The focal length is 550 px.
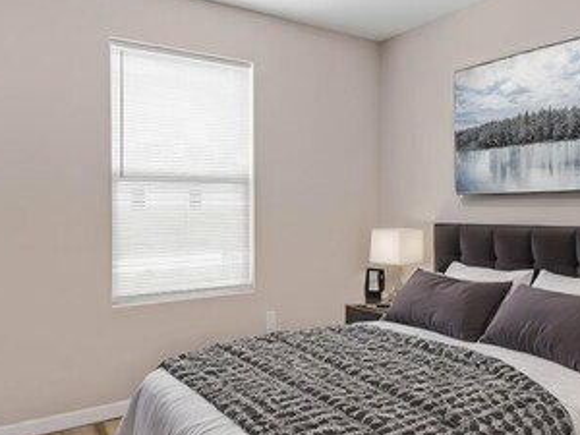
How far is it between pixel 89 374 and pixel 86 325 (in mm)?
296

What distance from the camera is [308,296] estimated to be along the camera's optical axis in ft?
14.0

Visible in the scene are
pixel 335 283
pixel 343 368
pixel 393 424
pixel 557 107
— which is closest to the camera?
pixel 393 424

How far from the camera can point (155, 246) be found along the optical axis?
3669 mm

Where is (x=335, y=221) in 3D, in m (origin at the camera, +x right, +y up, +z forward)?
(0.37, -0.03, 4.38)

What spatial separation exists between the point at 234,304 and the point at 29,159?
5.32 ft

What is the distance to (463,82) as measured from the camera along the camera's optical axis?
3731 mm

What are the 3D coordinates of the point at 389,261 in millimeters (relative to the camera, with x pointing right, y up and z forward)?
(726, -317, 3933)

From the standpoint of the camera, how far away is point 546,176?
3.22 metres

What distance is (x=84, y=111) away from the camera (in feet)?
10.9

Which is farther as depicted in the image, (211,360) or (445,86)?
(445,86)

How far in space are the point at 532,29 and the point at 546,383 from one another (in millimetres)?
2186

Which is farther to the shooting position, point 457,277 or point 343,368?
point 457,277

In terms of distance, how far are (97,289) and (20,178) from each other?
778 mm

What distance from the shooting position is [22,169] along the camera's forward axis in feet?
10.3

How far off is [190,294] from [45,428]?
1133mm

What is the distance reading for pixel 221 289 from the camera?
3.93 meters

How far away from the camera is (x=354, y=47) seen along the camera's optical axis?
4478mm

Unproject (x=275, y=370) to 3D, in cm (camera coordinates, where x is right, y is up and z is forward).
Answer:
(-6, -65, 236)

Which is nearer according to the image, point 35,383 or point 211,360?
point 211,360

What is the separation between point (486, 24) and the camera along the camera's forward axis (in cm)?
361

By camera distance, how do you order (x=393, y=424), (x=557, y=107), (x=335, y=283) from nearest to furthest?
(x=393, y=424) < (x=557, y=107) < (x=335, y=283)

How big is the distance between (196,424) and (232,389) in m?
0.22
